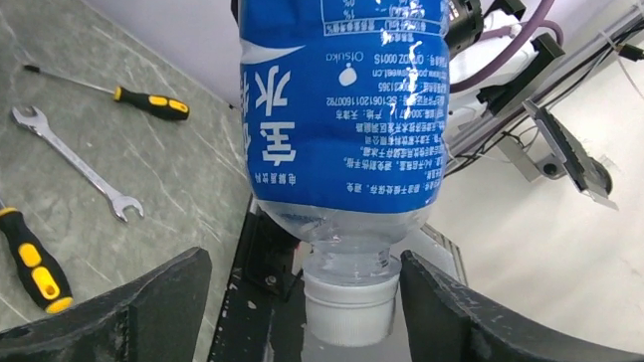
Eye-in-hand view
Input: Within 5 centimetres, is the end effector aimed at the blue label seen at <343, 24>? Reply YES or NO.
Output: NO
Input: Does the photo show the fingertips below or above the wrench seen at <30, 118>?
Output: The fingertips appear below the wrench seen at <30, 118> in the photo.
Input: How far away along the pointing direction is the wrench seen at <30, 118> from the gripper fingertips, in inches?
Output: Around 10.9 inches to go.
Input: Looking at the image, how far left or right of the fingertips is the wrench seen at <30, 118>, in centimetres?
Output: Maybe 30.7 centimetres to the left.
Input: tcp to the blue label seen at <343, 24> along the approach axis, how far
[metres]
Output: Approx. 0.012 metres.
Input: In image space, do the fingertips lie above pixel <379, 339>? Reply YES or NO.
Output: YES.
